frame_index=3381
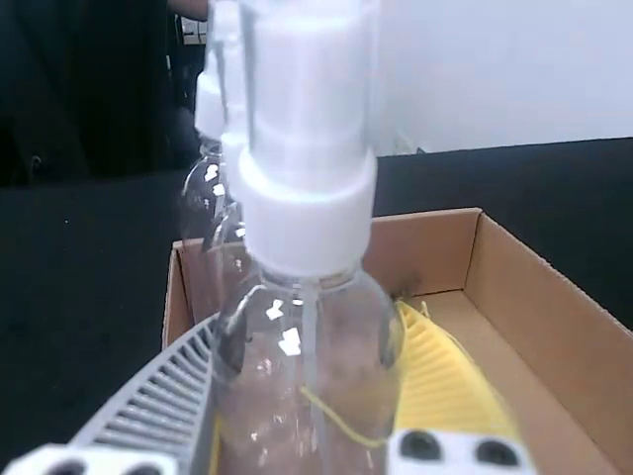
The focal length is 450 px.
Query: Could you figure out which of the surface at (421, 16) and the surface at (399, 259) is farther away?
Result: The surface at (421, 16)
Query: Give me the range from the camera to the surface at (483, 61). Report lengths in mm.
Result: 1092 mm
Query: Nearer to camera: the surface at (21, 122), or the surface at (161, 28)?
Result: The surface at (21, 122)
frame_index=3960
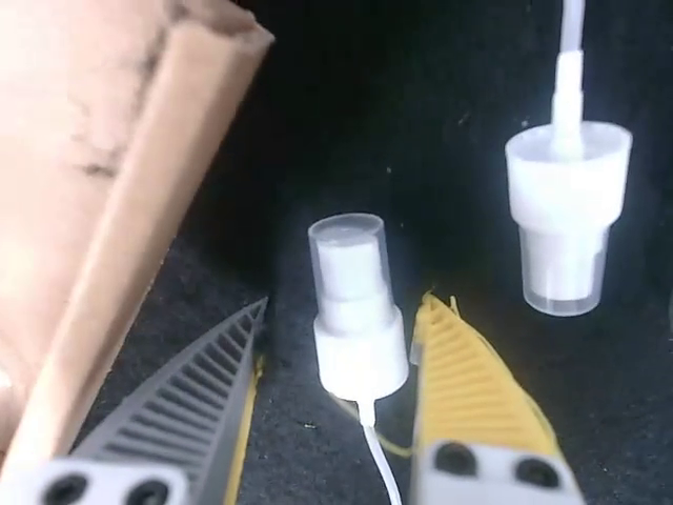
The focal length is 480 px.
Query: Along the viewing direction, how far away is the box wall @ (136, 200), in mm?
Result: 66 mm
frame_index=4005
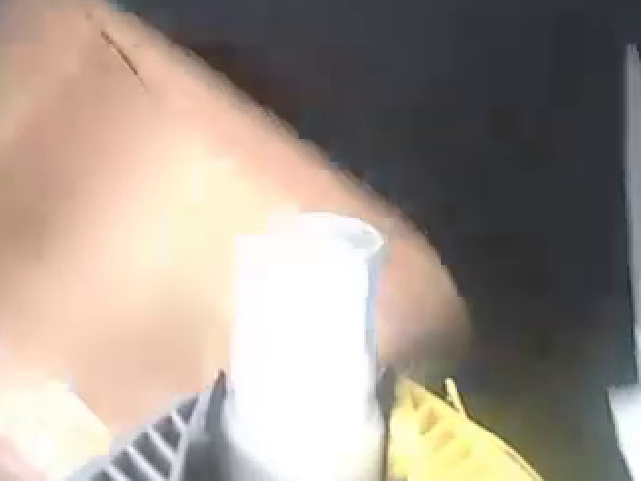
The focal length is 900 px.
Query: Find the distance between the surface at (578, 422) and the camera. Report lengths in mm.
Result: 283 mm
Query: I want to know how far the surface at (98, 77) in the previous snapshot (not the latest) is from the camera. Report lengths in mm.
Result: 113 mm
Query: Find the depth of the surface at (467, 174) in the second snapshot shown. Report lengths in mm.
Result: 119 mm
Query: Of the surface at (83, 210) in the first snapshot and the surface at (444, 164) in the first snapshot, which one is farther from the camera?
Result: The surface at (444, 164) in the first snapshot
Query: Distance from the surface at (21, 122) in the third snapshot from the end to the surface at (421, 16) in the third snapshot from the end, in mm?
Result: 1163 mm
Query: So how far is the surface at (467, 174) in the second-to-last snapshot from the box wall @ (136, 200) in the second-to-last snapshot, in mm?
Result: 82 mm
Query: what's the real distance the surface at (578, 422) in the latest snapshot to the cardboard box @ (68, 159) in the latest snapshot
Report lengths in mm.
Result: 210 mm
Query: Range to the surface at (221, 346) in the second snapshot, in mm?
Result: 107 mm
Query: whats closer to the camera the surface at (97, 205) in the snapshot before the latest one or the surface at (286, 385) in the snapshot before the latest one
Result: The surface at (97, 205) in the snapshot before the latest one
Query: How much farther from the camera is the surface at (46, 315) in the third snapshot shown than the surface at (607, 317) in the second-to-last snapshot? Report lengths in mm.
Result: 209 mm
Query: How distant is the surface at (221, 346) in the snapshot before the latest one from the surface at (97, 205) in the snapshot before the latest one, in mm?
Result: 52 mm
